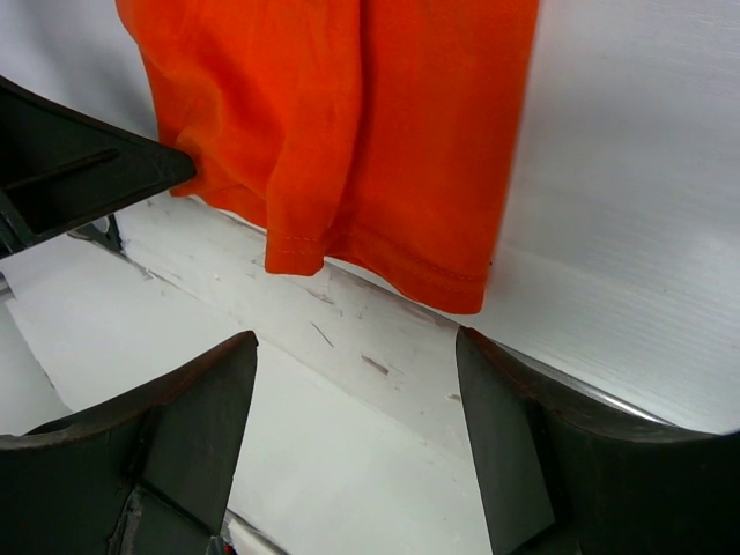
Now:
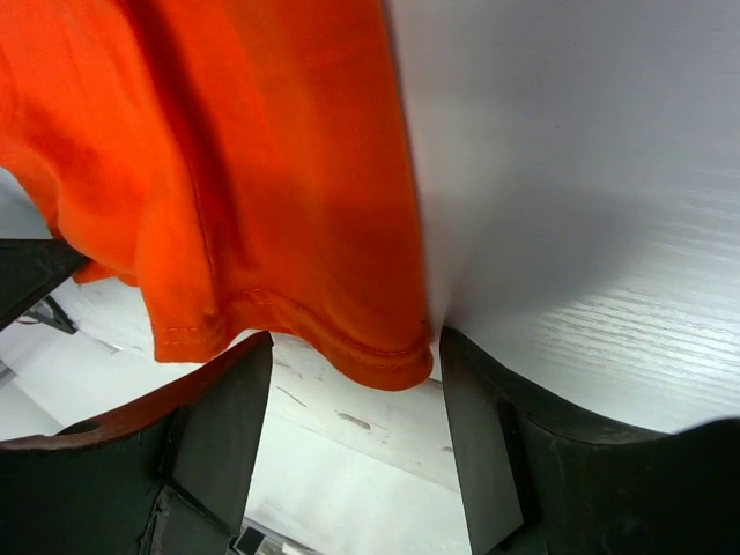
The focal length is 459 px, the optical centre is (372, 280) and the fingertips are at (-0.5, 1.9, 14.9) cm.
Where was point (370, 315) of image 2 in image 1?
[456, 240]
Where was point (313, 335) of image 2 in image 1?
[386, 263]
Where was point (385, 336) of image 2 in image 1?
[461, 261]
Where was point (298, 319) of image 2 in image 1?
[375, 249]
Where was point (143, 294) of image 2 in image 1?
[262, 209]
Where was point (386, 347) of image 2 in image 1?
[459, 271]
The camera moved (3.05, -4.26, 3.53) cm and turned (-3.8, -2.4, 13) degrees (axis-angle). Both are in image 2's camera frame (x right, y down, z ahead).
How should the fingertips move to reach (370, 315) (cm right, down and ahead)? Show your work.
Match in image 1: (456, 240)
Lens distortion: small
Without the rotation = (456, 240) rotated by (3.8, 2.4, -13) degrees = (462, 188)
Parallax in y = 188 − 315 = -127 px
Pixels from centre = 188 − 280 = -92 px
Depth = (focal length × move down − pixels from centre × move ahead) ÷ parallax = (459 × (-4.26) − (-92) × 3.53) ÷ (-127) = (-1955.34 − (-324.76)) ÷ (-127) = -1630.58 ÷ (-127) = 12.8 cm
Right of the camera = (x − centre x) × depth ÷ focal length = (370 − 372) × 12.8 ÷ 459 = -0.1 cm
Down from the camera = (y − centre y) × depth ÷ focal length = (315 − 280) × 12.8 ÷ 459 = 1.0 cm
Offset = (right, down, depth) − fingertips = (-0.1, 1.0, 12.8) − (-0.5, 1.9, 14.9) = (0.4, -0.9, -2.1) cm
Between the fingers? no
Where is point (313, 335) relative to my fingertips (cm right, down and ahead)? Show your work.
Match in image 1: (386, 263)
Lens distortion: small
Without the rotation = (386, 263) rotated by (3.8, 2.4, -13) degrees = (398, 228)
Parallax in y = 228 − 335 = -107 px
Pixels from centre = 228 − 280 = -52 px
Depth = (focal length × move down − pixels from centre × move ahead) ÷ parallax = (459 × (-4.26) − (-52) × 3.53) ÷ (-107) = (-1955.34 − (-183.56)) ÷ (-107) = -1771.78 ÷ (-107) = 16.6 cm
Right of the camera = (x − centre x) × depth ÷ focal length = (313 − 372) × 16.6 ÷ 459 = -2.1 cm
Down from the camera = (y − centre y) × depth ÷ focal length = (335 − 280) × 16.6 ÷ 459 = 2.0 cm
Offset = (right, down, depth) − fingertips = (-2.1, 2.0, 16.6) − (-0.5, 1.9, 14.9) = (-1.6, 0.1, 1.7) cm
Between the fingers? maybe
